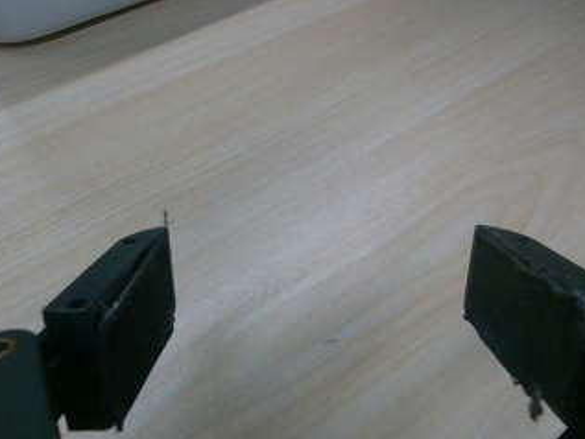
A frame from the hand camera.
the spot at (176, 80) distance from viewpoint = 7.0 in
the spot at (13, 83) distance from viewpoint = 6.7 in
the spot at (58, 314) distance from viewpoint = 2.5 in
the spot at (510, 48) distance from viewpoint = 7.9 in
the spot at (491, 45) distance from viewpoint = 8.0 in
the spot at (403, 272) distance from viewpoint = 5.4 in
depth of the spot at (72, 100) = 6.6 in
